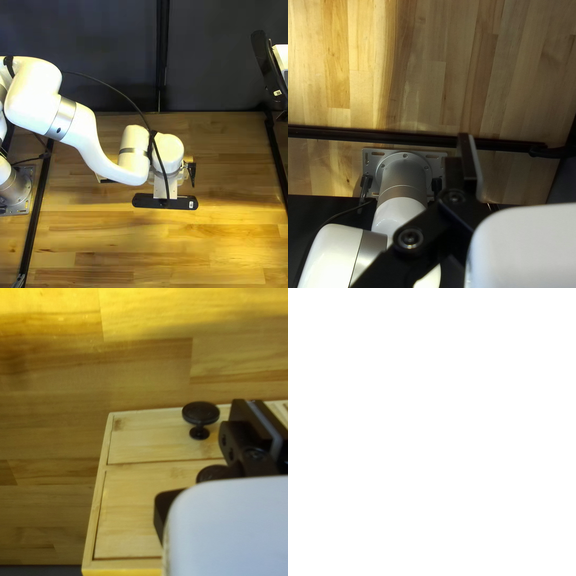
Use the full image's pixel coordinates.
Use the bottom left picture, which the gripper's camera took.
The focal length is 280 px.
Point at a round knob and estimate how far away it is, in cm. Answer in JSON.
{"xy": [200, 414], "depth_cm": 22.6}
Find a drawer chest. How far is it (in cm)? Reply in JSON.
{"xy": [150, 440], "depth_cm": 24.1}
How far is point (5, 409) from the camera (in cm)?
29.2
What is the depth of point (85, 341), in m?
0.247
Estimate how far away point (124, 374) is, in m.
0.264
